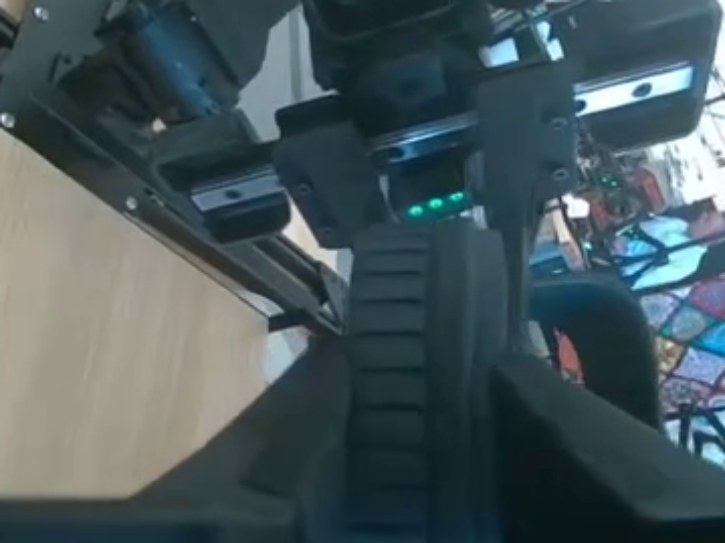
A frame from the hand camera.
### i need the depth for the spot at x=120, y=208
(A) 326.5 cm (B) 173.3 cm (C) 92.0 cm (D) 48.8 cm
D

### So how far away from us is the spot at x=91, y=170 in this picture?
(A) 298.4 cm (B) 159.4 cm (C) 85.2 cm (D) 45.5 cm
D

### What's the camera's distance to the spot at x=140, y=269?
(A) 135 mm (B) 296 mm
B

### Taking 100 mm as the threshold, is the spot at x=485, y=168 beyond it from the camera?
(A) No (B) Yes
B

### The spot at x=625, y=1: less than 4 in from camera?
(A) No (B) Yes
A

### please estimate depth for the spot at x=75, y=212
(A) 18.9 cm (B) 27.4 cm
B

